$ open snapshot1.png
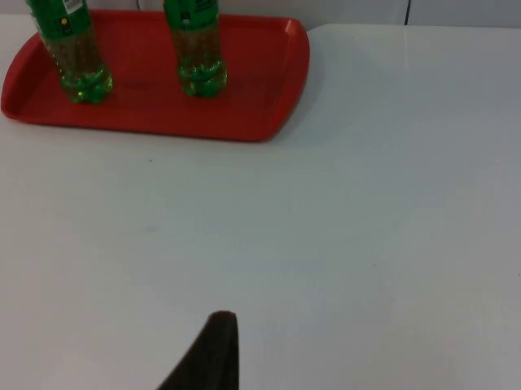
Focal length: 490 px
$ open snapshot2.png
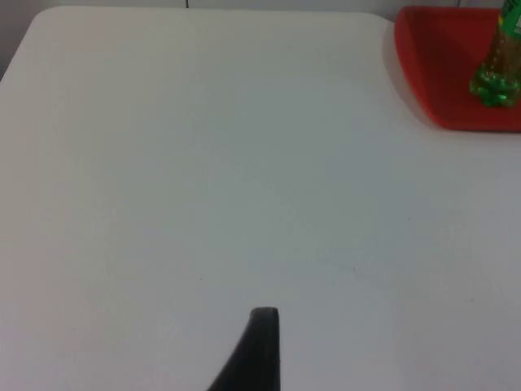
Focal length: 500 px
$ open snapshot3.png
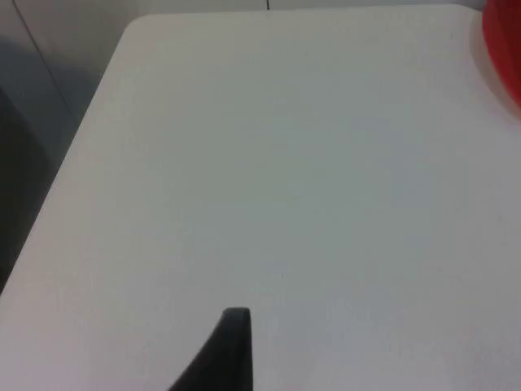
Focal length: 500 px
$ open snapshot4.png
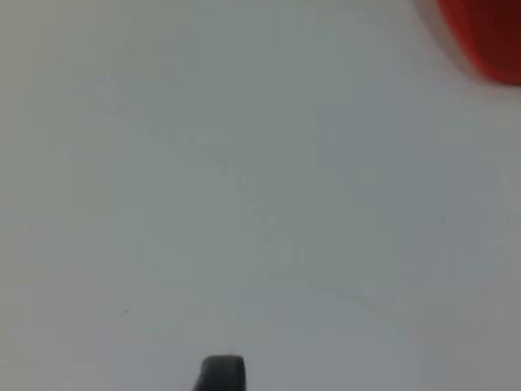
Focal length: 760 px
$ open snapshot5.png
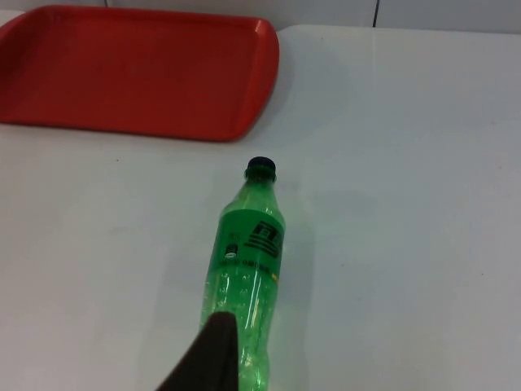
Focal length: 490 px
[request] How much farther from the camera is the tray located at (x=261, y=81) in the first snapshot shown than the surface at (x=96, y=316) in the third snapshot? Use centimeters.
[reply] 19.2
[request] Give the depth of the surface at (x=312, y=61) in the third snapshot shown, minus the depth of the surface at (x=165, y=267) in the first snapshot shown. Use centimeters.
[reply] 20.3
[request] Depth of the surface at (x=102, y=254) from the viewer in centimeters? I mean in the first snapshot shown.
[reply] 48.2
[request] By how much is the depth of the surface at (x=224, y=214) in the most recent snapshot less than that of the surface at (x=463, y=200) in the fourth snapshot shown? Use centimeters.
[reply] 8.2
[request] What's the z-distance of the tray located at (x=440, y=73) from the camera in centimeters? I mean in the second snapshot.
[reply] 65.9
